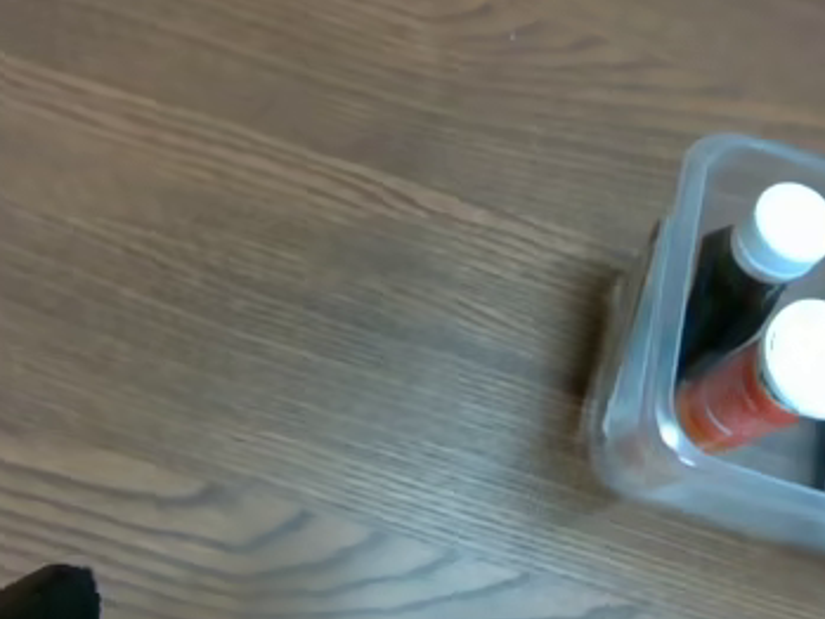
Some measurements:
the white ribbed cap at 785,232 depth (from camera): 254 millimeters
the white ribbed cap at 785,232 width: 35 millimeters
